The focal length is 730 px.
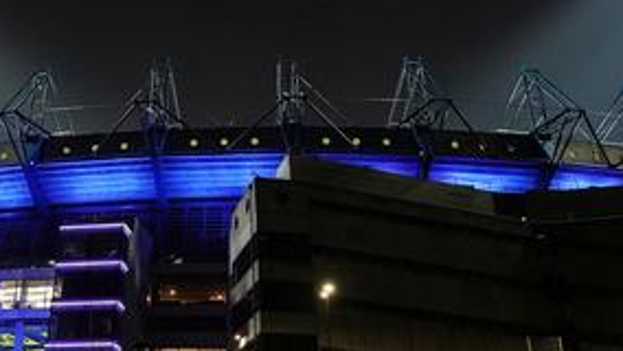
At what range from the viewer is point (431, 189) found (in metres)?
71.4

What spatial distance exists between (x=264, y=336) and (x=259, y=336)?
1.43 feet

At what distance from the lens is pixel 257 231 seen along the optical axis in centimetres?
5787

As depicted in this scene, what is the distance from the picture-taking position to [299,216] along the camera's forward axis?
60.0 m

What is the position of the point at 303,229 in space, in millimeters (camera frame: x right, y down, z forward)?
(-696, 4385, 59648)

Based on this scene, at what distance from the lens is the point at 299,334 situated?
55.1m

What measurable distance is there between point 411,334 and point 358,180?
50.8 feet

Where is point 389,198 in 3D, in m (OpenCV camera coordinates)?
(6.75, 2.05, 65.00)

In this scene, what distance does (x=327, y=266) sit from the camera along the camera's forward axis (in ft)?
195

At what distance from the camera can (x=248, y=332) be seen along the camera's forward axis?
5808 centimetres

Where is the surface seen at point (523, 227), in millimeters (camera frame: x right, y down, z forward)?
(19285, 4739, 68550)

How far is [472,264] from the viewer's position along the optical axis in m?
64.8

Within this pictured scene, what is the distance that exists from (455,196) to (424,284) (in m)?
13.0

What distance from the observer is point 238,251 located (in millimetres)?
64591

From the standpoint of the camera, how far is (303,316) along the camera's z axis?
184 feet
